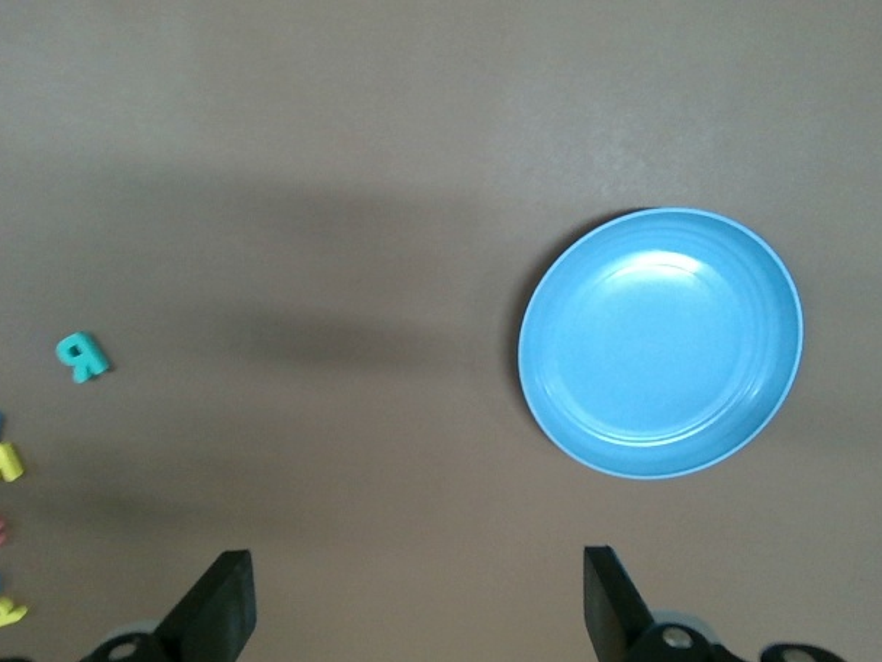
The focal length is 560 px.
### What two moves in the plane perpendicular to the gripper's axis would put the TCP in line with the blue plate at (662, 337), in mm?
Right by 163 mm, up by 41 mm

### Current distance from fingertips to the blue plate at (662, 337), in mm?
Approximately 301 mm

